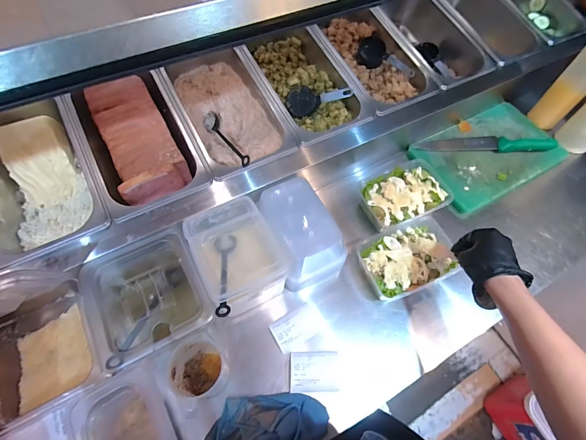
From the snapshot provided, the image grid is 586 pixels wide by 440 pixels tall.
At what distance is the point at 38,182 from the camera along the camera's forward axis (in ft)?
1.904

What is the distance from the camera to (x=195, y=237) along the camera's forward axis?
507 millimetres

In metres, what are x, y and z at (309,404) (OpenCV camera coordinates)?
(0.026, 0.277, 0.487)

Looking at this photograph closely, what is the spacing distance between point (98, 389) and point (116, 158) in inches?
13.77

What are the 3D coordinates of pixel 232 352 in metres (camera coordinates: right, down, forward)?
(-0.105, 0.229, 0.559)

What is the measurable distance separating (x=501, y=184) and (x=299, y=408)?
1.959 ft

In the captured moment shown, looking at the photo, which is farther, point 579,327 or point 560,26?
point 579,327

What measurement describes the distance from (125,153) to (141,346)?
31.6 cm

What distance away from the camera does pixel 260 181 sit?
1.863 feet

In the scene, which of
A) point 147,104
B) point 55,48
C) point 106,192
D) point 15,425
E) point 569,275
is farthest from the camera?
point 569,275

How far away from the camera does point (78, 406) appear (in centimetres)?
40.7

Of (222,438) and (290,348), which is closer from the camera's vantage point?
(222,438)

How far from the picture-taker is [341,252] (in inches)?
21.77

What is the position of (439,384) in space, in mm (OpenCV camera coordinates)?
(542, 608, 1202)

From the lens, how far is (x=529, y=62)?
761 mm

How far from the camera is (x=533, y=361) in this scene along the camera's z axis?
1.146ft

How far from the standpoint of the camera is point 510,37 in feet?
2.702

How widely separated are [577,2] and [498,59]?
0.422 meters

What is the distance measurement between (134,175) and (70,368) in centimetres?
30.7

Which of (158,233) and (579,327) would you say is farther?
(579,327)

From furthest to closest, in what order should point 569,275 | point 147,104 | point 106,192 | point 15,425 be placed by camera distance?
point 569,275, point 147,104, point 106,192, point 15,425

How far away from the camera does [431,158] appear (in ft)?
2.325

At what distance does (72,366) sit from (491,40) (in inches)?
45.72
